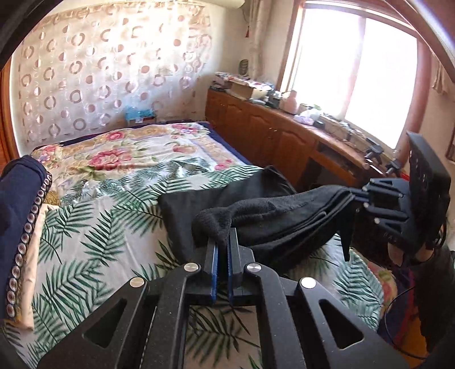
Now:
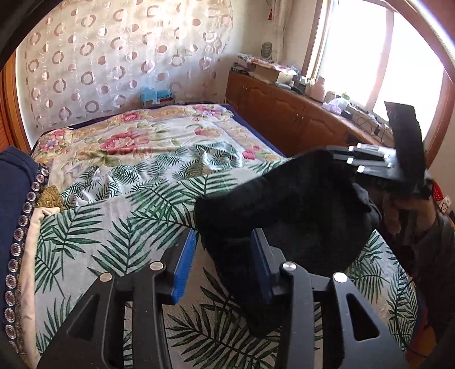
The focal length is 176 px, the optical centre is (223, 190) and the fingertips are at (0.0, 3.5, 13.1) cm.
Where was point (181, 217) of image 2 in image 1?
[147, 208]
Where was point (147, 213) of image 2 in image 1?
[124, 206]
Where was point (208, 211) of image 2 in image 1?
[164, 203]
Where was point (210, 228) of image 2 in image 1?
[164, 213]
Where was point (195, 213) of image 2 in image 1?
[157, 206]
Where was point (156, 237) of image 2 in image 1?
[129, 221]
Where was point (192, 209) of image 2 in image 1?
[155, 203]
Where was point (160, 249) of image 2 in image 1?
[131, 228]
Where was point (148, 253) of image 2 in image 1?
[123, 231]
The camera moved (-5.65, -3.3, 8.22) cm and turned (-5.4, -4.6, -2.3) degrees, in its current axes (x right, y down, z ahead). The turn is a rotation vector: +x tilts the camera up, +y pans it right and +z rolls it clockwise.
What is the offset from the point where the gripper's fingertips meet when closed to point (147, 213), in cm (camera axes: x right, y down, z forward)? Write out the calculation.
Match in image 1: (124, 206)
Lens distortion: significant, but it mostly cancels in the depth
With the camera's turn undone = (124, 206) rotated by (5.4, 4.6, 2.3) degrees = (142, 186)
Parallax in y = 186 − 213 = -27 px
Pixels from centre = 186 − 190 = -4 px
Depth = (focal length × move down − pixels from centre × move ahead) ÷ parallax = (176 × (-3.3) − (-4) × 8.22) ÷ (-27) = (-580.8 − (-32.88)) ÷ (-27) = -547.92 ÷ (-27) = 20.3 cm
Right of the camera ≈ -9.5 cm
Down from the camera ≈ 2.8 cm
Offset = (right, down, depth) − fingertips = (-9.5, 2.8, 20.3) − (0.0, 3.5, 13.1) = (-9.5, -0.7, 7.2) cm
Between the fingers? no
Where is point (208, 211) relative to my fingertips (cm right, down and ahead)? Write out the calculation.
Match in image 1: (164, 203)
Lens distortion: too large to triangulate
Depth ≈ 18.7 cm
Right of the camera = (x − centre x) × depth ÷ focal length = (208 − 223) × 18.7 ÷ 176 = -1.6 cm
Down from the camera = (y − centre y) × depth ÷ focal length = (211 − 190) × 18.7 ÷ 176 = 2.2 cm
Offset = (right, down, depth) − fingertips = (-1.6, 2.2, 18.7) − (0.0, 3.5, 13.1) = (-1.6, -1.3, 5.6) cm
Between the fingers? no
